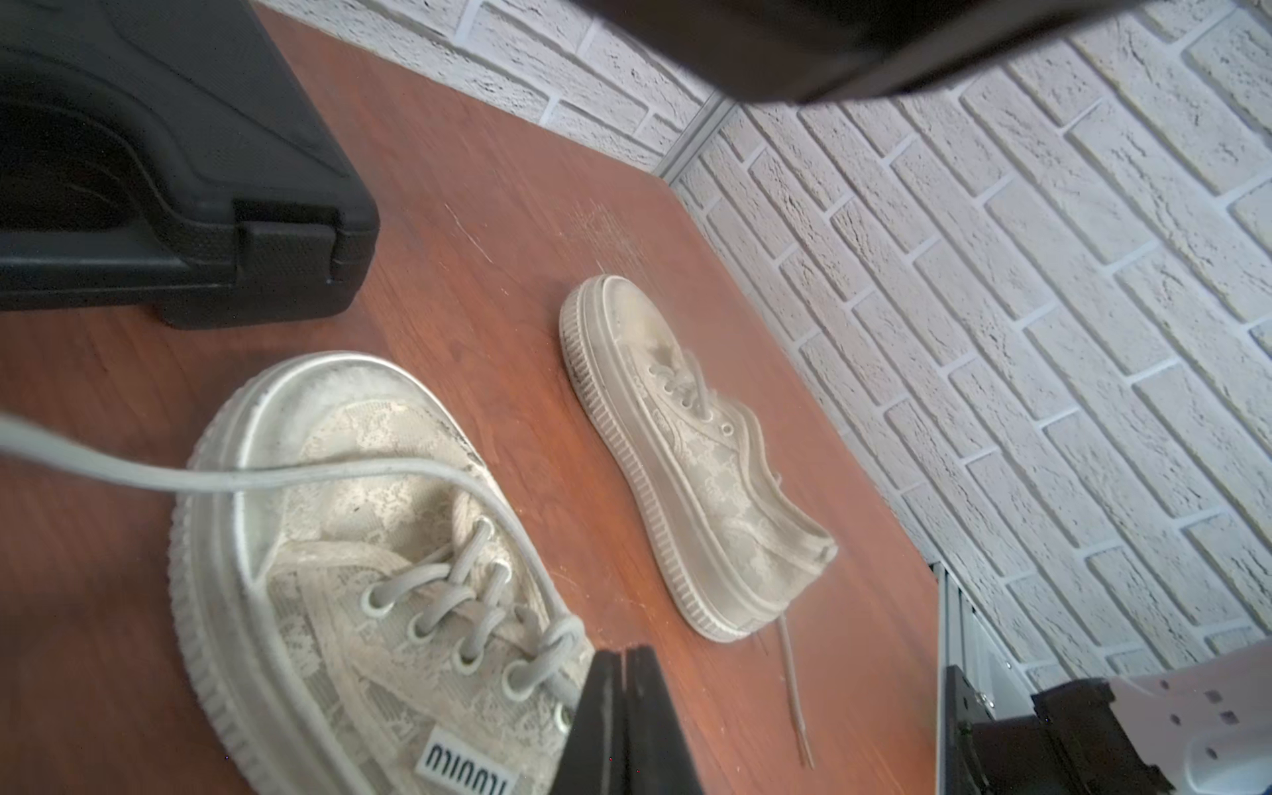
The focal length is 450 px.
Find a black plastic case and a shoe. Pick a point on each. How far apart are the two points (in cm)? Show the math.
Black plastic case: at (183, 194), depth ≈ 13.8 cm
Shoe: at (739, 548), depth ≈ 24.0 cm
Difference across the image ≈ 23.8 cm
Depth difference = 24.0 - 13.8 = 10.2 cm
Straight-line distance = √(difference across the image² + depth difference²) = √(23.8² + 10.2²) = 25.9 cm
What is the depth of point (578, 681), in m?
0.135
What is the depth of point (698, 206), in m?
0.759
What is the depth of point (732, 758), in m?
0.238
